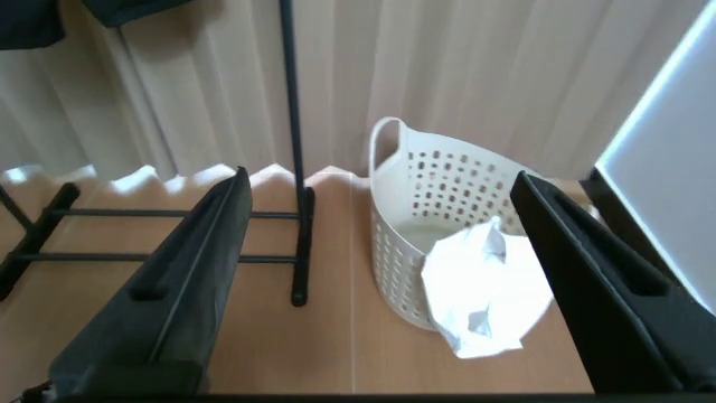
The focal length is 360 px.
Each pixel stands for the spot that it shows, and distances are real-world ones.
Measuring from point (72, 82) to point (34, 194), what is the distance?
0.434 meters

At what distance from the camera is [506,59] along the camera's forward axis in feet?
3.196

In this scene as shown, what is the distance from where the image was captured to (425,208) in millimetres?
1059

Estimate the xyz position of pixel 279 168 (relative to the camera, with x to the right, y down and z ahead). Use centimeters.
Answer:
(-26.8, -11.9, 125.7)

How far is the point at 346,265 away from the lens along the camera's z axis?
1.030 m

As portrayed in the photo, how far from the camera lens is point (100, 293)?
3.054 feet

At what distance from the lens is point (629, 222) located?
109.8 cm

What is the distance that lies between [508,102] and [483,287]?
0.669 meters

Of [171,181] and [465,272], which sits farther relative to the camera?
[171,181]

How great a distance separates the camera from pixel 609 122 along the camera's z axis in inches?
44.22

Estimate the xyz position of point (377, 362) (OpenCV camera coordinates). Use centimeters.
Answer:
(4.8, 37.1, 84.8)

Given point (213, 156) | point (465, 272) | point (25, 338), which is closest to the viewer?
point (465, 272)

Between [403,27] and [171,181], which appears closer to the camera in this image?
[403,27]

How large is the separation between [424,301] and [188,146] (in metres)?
0.850

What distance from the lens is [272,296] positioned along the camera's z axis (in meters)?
0.954

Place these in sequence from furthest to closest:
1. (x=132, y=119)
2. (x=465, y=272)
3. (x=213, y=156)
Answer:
1. (x=213, y=156)
2. (x=132, y=119)
3. (x=465, y=272)

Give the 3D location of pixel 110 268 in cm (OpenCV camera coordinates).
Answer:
(-67.3, 17.7, 98.5)

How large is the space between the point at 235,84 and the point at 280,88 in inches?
4.74

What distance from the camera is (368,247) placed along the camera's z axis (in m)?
1.077

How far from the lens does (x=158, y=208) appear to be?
44.77 inches

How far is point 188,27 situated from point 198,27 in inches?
1.21

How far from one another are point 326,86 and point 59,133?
811 mm

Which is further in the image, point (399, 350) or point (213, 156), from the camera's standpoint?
point (213, 156)
